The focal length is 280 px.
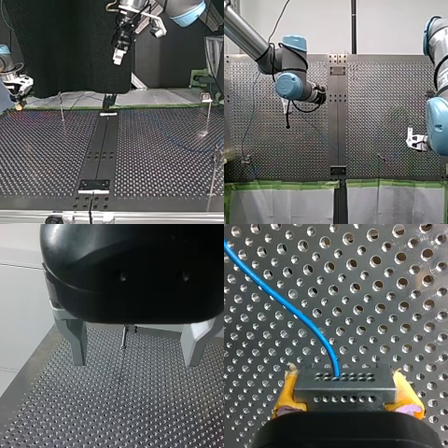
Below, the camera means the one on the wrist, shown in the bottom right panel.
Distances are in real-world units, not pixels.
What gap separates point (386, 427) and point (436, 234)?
0.581ft

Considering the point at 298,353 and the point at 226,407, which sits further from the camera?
the point at 226,407

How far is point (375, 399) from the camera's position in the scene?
11.2 centimetres

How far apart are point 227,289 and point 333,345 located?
0.12 m

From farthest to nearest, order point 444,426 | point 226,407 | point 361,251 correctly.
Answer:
point 226,407, point 444,426, point 361,251

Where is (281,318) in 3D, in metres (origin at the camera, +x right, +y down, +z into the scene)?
(-0.054, -0.017, 0.281)

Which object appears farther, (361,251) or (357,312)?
(357,312)

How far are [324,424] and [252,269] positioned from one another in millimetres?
217

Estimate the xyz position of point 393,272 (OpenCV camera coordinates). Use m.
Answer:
(0.047, -0.052, 0.231)

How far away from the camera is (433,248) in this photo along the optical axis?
0.21m

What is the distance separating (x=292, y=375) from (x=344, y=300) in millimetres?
138

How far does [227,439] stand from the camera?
386 mm

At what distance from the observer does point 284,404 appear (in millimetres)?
113

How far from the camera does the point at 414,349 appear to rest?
25.3 centimetres

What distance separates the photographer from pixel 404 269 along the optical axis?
0.23 meters

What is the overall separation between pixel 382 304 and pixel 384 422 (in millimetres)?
180

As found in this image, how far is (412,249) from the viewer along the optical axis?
220 millimetres

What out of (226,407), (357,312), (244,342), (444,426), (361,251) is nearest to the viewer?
(361,251)

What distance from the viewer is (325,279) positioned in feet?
0.82

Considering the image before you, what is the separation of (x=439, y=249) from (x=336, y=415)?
0.18 metres

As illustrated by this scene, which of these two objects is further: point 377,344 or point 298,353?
point 298,353

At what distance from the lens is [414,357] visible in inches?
10.10

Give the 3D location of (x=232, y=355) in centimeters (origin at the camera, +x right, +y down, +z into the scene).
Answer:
(-11.7, 2.2, 31.7)
